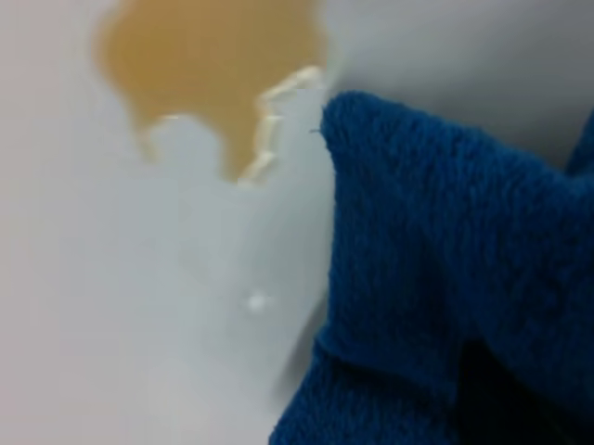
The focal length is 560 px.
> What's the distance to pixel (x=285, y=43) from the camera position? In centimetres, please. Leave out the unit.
13
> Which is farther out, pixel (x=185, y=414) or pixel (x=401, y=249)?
pixel (x=185, y=414)
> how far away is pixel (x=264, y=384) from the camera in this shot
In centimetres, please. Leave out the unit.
16
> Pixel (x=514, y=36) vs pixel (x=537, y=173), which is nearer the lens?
pixel (x=537, y=173)
